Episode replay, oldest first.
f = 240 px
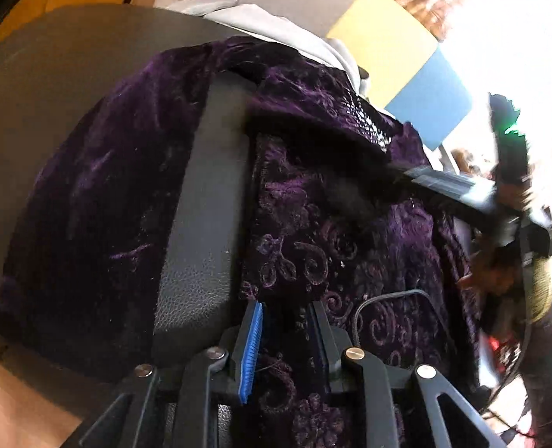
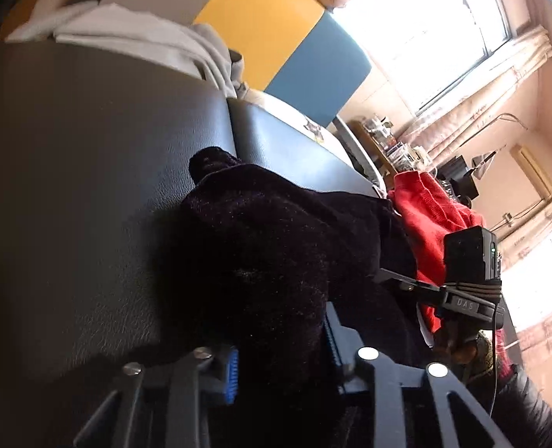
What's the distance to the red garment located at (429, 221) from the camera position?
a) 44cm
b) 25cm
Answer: a)
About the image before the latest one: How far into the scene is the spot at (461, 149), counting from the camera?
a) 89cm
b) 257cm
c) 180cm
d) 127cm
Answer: d)
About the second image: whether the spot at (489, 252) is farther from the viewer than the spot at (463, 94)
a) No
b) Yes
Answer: a)
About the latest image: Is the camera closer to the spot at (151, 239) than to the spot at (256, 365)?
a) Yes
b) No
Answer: b)
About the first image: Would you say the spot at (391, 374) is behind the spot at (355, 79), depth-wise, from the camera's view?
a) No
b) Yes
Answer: a)
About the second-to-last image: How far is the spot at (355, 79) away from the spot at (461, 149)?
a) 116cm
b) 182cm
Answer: a)
